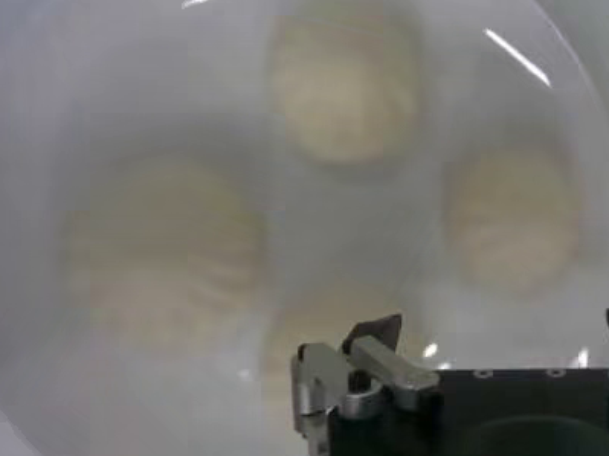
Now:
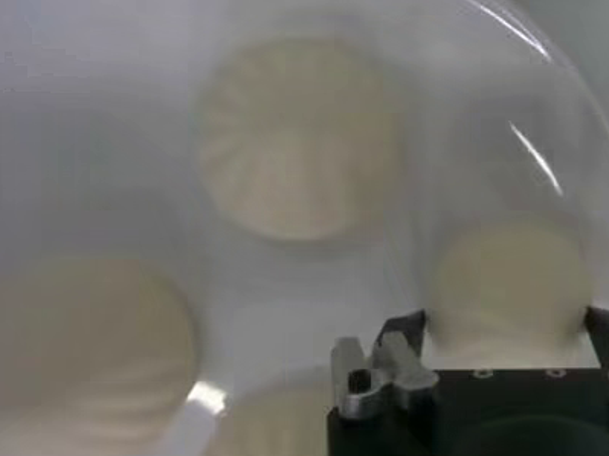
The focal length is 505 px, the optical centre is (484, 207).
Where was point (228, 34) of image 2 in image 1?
[288, 0]
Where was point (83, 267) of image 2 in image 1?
[170, 181]
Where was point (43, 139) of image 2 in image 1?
[141, 77]
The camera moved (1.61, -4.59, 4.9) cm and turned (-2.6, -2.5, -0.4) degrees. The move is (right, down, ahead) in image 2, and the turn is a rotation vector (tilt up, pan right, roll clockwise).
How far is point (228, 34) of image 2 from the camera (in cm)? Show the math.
Same point in image 1: (288, 0)
Lens distortion: small
With the camera's turn undone = (288, 0) rotated by (2.6, 2.5, 0.4) degrees = (311, -25)
Shift in x = 311 - 228 = 83 px
Pixels from centre = 311 - 484 = -173 px
Depth = (focal length × move right - pixels from centre × move ahead) / shift = (505 × 1.61 - (-173) × 4.9) / 83 = (813.05 - (-847.7)) / 83 = 1660.75 / 83 = 20.0 cm
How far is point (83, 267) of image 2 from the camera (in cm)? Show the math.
Same point in image 1: (170, 181)
Lens distortion: too large to triangulate
Depth by eye ≈ 22.1 cm
